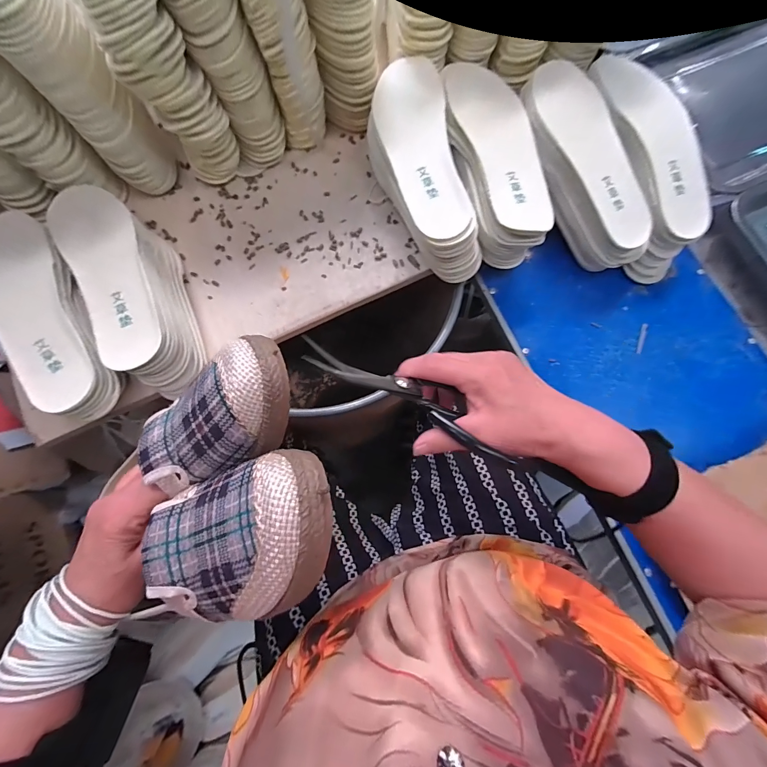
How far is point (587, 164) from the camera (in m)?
0.40
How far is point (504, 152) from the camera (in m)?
0.41
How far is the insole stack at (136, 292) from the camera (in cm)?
40.1
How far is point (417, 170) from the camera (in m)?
0.39
